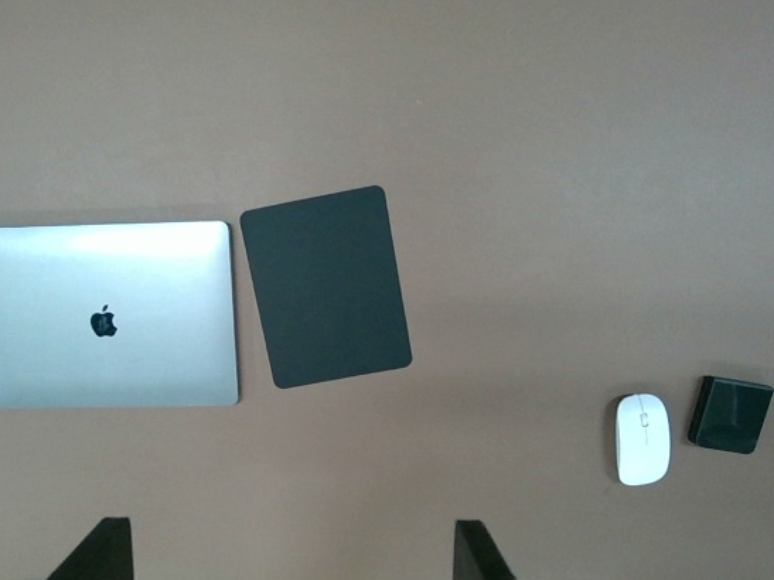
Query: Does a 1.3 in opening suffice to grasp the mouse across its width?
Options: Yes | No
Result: No
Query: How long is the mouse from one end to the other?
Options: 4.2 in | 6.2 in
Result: 4.2 in
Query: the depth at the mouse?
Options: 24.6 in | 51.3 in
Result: 24.6 in
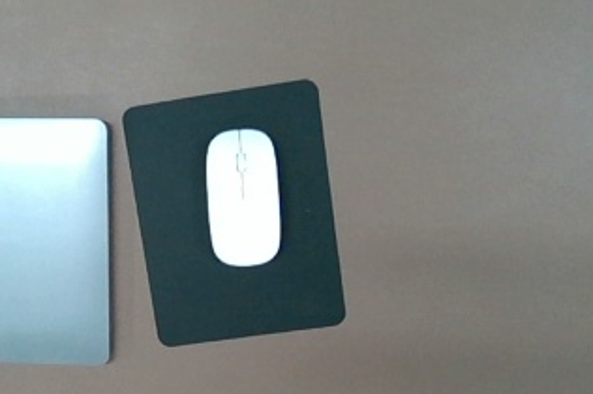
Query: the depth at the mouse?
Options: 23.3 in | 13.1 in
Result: 23.3 in
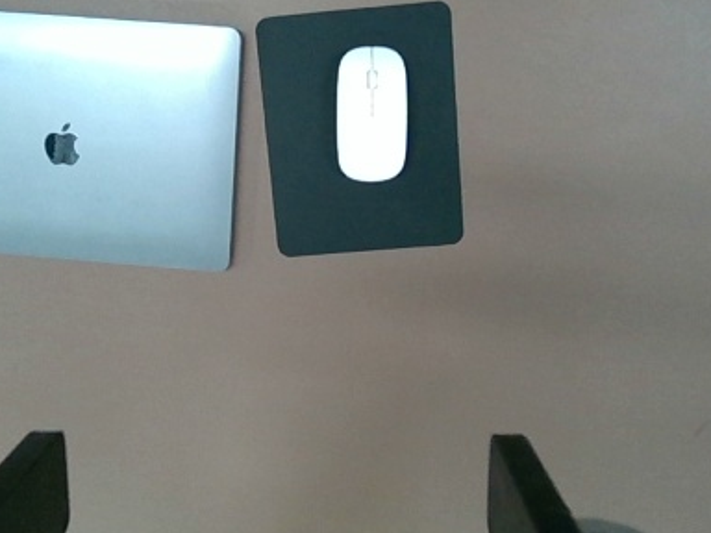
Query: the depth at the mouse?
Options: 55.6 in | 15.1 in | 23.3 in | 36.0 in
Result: 23.3 in
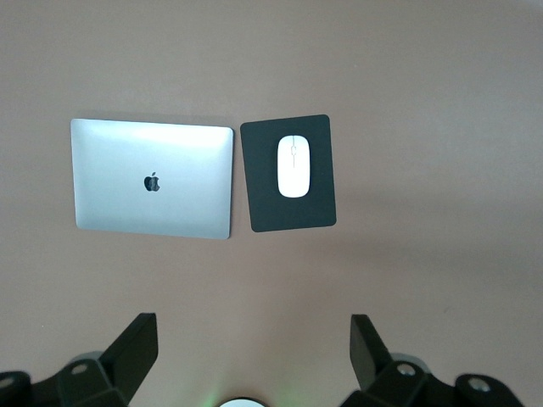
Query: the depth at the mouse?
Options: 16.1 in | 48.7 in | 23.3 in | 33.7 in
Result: 23.3 in
